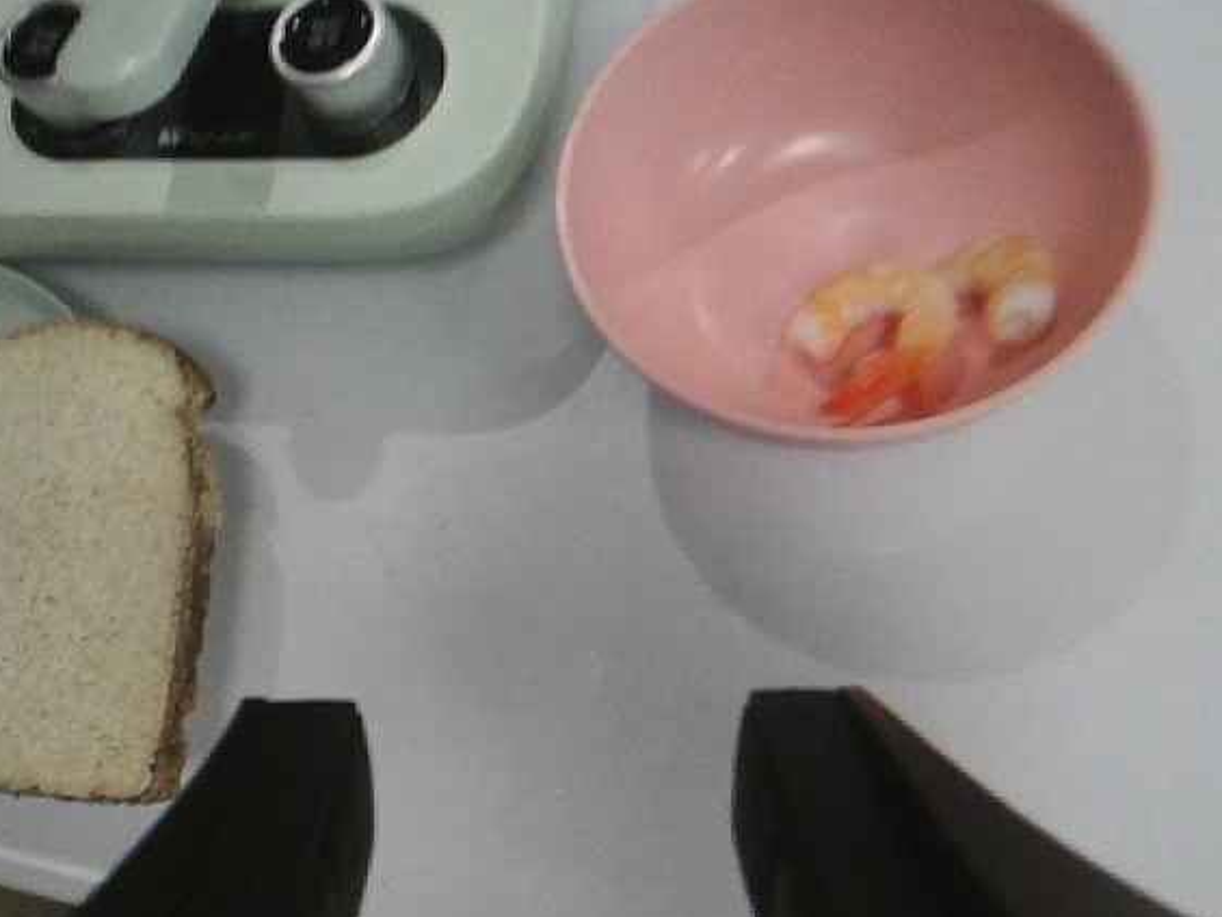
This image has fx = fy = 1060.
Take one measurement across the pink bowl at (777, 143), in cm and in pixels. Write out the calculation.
Real span: about 13.0 cm
Opposite edges: (559, 219), (1151, 219)
Span in pixels = 1151 - 559 = 592 px
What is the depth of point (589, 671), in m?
0.292
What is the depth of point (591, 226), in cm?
26.7
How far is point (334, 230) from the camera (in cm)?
28.7
